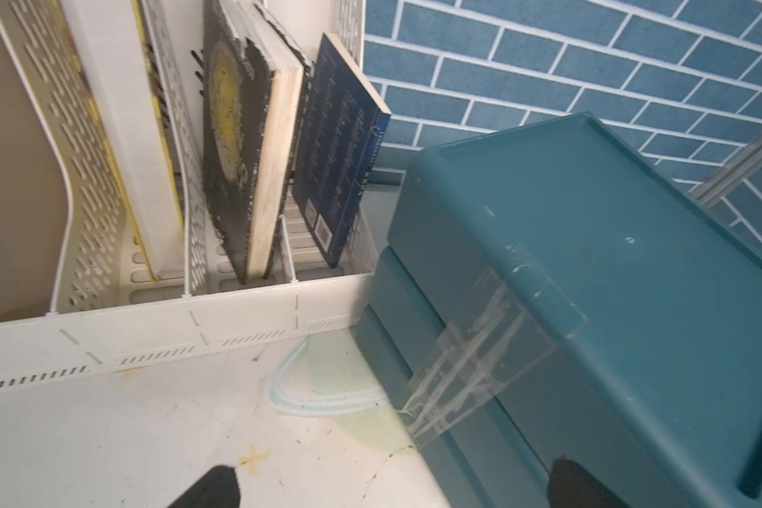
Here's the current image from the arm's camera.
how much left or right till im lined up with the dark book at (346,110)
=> 4.5 cm to the left.
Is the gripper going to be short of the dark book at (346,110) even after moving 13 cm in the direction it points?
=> Yes.
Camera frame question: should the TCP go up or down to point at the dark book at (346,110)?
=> Up.
